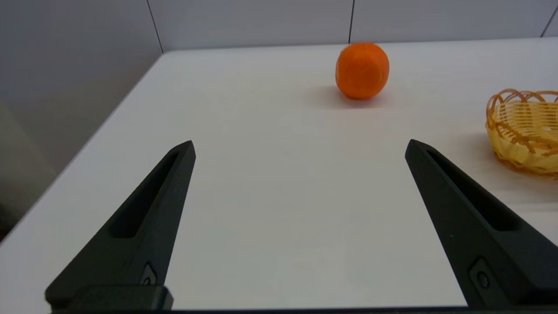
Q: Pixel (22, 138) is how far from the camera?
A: The depth of pixel (22, 138) is 749 millimetres.
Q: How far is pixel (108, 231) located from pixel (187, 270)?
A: The direct distance between pixel (108, 231) and pixel (187, 270) works out to 163 millimetres.
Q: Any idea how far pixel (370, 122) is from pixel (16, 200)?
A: The vector from pixel (370, 122) to pixel (16, 200) has a length of 1138 millimetres.
